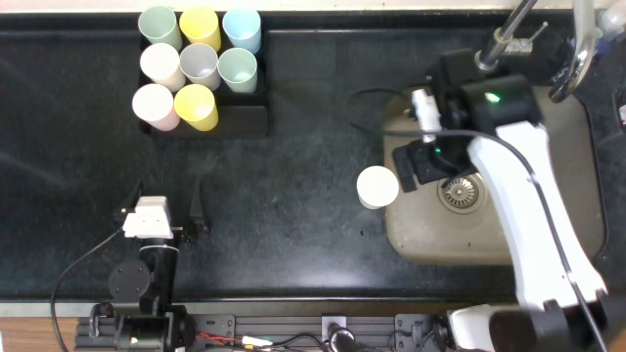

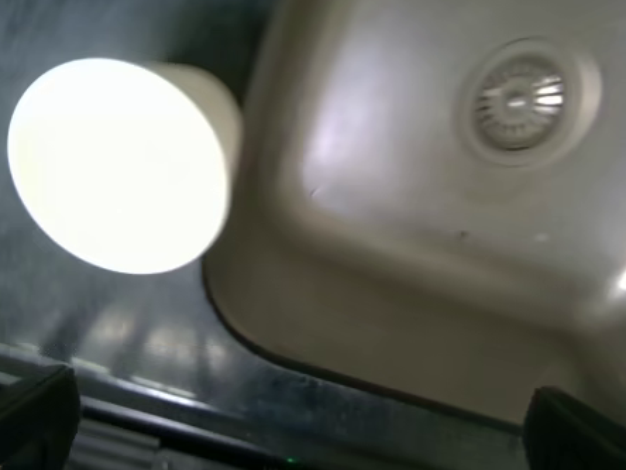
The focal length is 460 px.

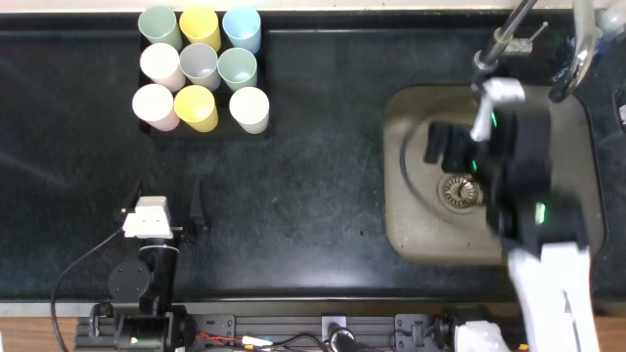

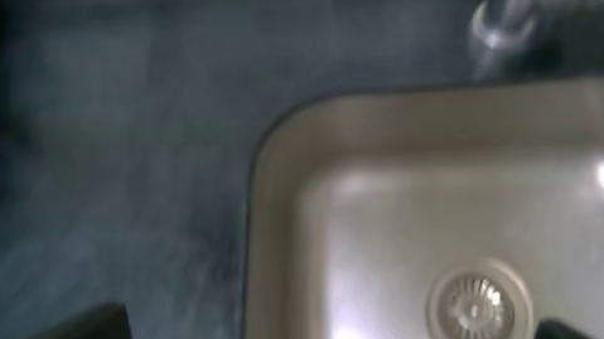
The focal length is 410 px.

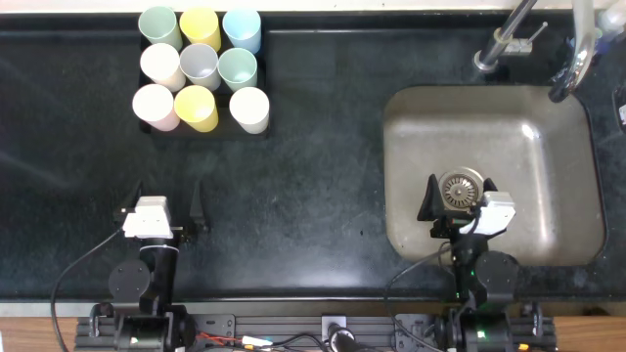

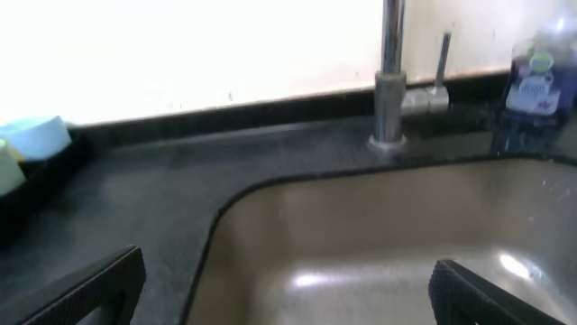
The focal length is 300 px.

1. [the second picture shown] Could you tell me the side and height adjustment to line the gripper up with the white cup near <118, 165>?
Left 6.4 centimeters and up 2.4 centimeters.
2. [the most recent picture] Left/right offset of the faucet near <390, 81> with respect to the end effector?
Right 12.0 centimeters.
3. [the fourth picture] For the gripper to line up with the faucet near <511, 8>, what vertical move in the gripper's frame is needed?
Up 4.7 centimeters.
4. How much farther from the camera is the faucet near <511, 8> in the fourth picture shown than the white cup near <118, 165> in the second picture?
17.4 centimeters.
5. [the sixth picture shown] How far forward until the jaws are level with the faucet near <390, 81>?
29.8 centimeters.
